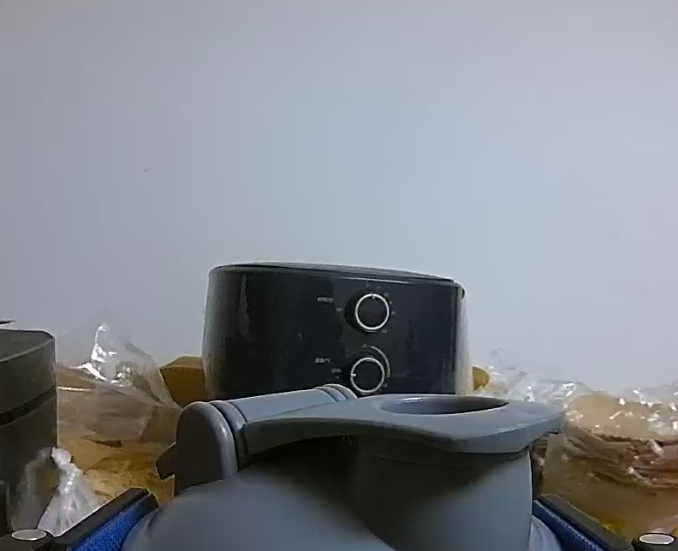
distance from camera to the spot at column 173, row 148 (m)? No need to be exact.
0.95 m
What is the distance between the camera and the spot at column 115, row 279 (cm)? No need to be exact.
93 cm
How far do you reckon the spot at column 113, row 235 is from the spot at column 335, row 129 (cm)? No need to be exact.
39 cm
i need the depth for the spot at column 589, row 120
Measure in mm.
1164 mm
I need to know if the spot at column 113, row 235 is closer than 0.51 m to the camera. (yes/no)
no
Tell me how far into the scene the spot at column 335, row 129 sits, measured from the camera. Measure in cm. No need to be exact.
102 cm
